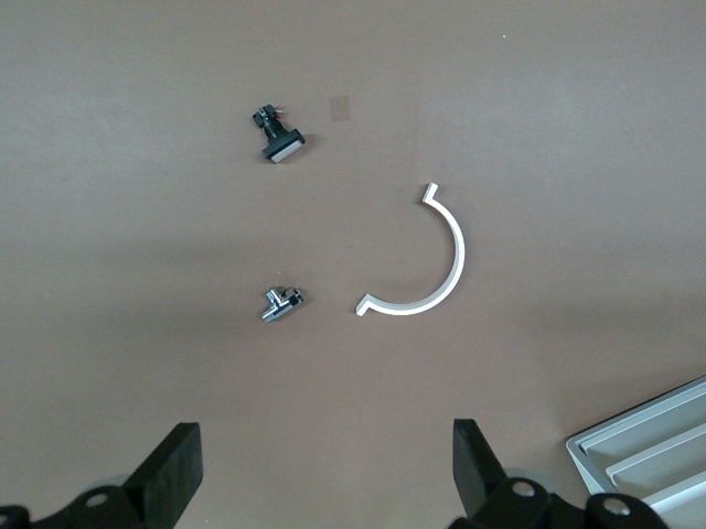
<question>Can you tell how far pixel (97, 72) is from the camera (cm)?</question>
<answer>51.9</answer>
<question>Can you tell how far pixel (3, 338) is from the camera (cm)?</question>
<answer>59.2</answer>
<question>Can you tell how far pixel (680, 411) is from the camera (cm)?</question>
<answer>57.7</answer>
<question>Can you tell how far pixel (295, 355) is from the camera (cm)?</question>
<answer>59.5</answer>
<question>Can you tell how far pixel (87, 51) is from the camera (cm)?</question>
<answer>51.4</answer>
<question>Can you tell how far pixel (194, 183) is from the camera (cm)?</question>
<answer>54.6</answer>
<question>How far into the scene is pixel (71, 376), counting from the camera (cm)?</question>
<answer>60.3</answer>
